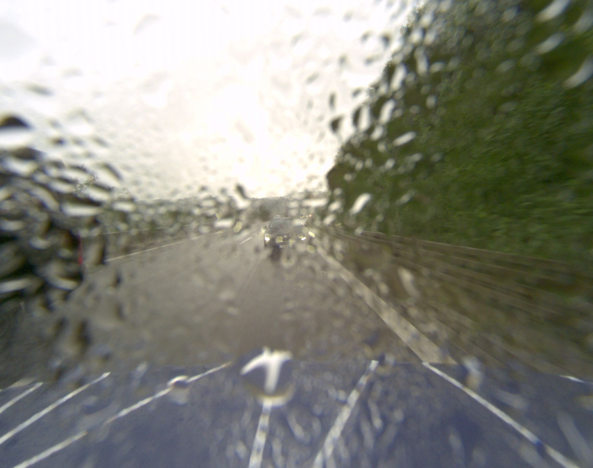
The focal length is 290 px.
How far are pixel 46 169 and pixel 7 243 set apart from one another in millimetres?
1343

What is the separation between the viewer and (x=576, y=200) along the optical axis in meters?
4.86

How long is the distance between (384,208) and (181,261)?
9663 mm

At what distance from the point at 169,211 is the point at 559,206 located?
4623 cm

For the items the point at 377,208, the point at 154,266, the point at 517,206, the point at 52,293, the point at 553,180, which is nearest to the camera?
the point at 52,293

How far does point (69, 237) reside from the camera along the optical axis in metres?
4.29

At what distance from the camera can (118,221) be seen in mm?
28224

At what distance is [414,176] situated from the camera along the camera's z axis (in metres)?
13.4

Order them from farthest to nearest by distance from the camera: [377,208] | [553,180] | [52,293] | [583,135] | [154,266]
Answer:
1. [377,208]
2. [154,266]
3. [553,180]
4. [583,135]
5. [52,293]

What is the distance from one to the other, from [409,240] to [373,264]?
8.43ft

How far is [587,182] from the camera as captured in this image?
510cm

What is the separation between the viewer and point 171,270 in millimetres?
9038

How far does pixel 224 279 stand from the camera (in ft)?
24.7

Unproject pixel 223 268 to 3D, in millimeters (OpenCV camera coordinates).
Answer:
(-2360, 1090, 9129)

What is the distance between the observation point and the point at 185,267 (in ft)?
31.4

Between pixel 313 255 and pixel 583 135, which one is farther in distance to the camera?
pixel 313 255

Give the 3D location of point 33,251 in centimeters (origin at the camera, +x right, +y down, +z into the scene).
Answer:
(-357, 24, 368)

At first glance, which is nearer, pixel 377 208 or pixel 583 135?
pixel 583 135

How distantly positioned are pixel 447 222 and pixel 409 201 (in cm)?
403

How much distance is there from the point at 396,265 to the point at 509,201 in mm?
2781

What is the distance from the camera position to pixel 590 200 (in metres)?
5.12

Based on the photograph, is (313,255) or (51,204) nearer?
(51,204)

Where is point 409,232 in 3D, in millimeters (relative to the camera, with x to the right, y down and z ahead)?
(3632, -60, 9573)
